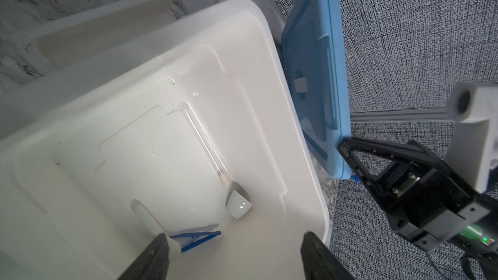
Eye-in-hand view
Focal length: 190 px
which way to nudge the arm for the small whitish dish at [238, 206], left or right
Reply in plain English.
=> I'm going with right.
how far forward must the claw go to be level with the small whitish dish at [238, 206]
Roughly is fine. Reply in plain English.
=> Roughly 21 cm.
